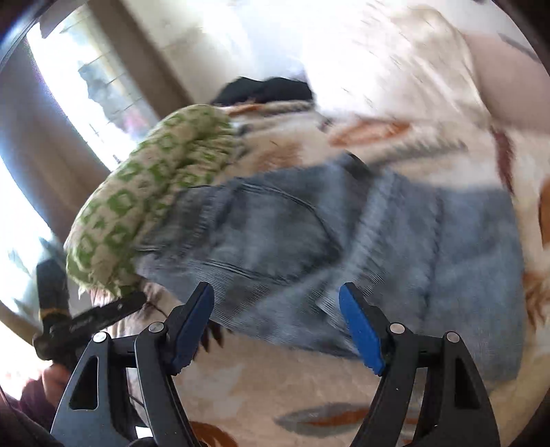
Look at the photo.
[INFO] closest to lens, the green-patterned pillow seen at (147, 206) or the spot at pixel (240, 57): The green-patterned pillow seen at (147, 206)
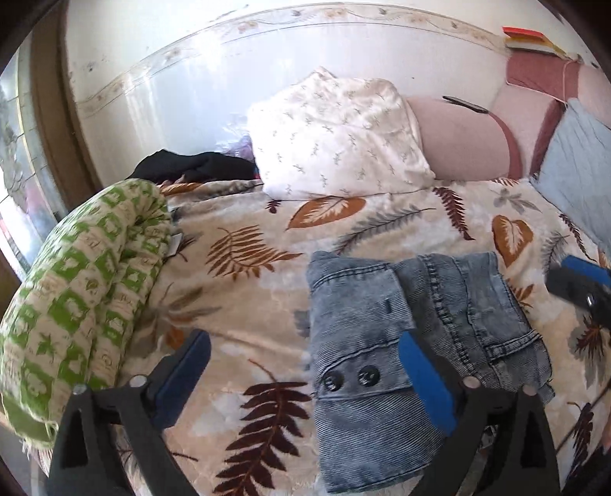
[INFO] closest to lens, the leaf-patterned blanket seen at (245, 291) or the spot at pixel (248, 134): The leaf-patterned blanket seen at (245, 291)
